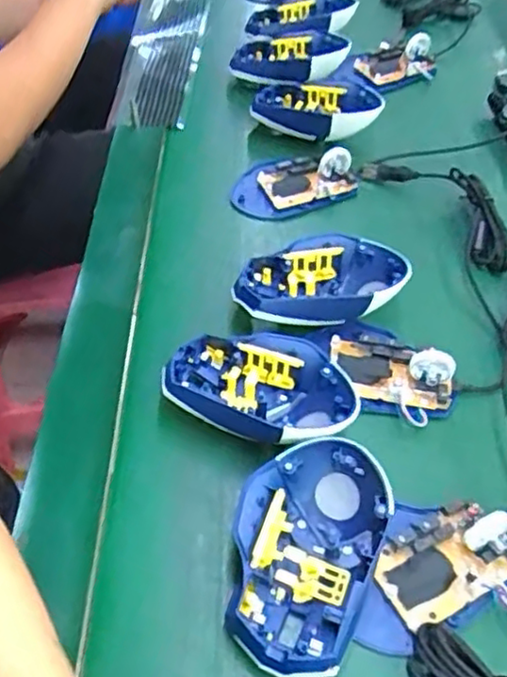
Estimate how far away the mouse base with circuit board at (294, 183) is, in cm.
57.0
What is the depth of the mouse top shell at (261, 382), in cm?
42.3
